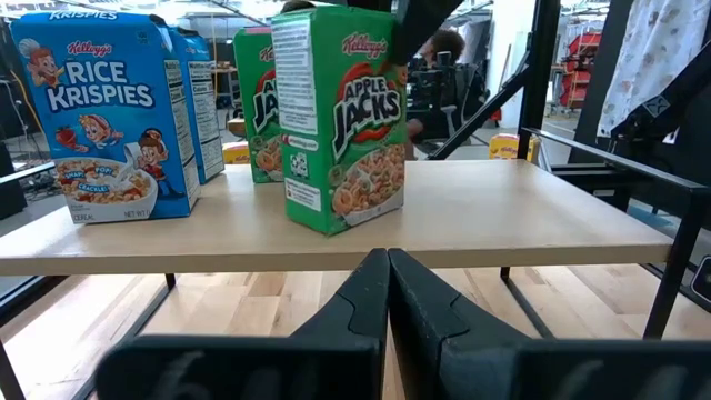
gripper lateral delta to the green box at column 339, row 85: left: 2.1cm
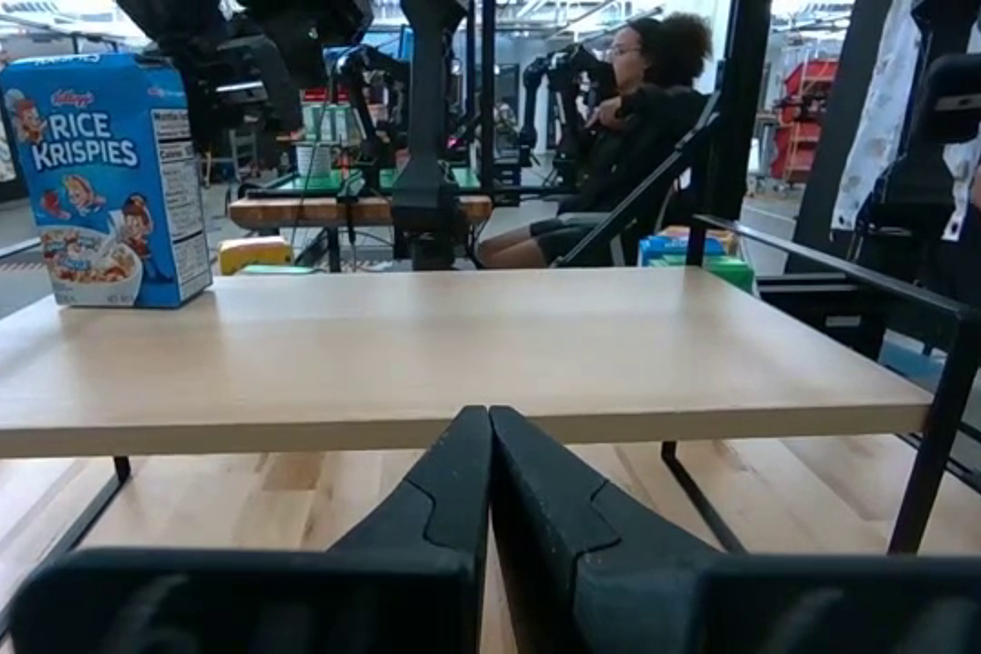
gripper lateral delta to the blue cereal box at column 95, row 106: left: 17.7cm
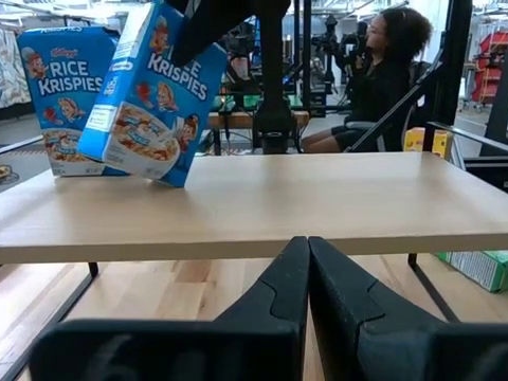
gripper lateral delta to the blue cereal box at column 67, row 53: left: 18.4cm
